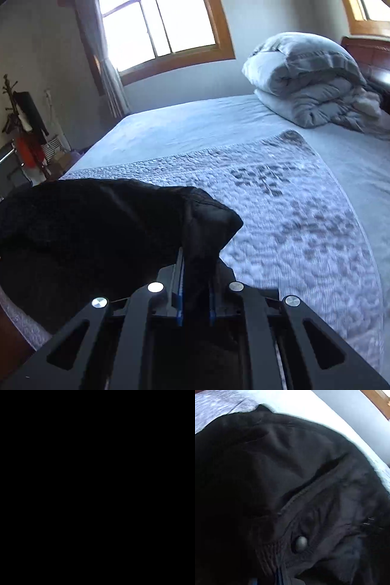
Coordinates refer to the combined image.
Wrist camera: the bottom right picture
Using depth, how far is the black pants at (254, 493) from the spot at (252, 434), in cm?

6.0 cm

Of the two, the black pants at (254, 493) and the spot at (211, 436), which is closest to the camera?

the black pants at (254, 493)

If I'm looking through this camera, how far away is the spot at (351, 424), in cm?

178.8 cm

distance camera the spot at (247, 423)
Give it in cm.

16.2 cm

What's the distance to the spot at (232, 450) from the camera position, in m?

0.146 m

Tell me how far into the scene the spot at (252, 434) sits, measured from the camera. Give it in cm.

15.5 cm

